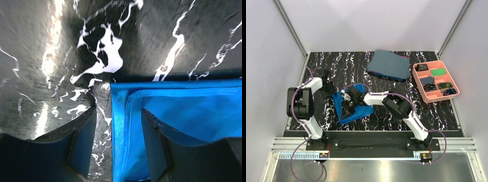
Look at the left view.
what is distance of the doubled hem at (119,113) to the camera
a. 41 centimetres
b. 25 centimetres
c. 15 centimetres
c.

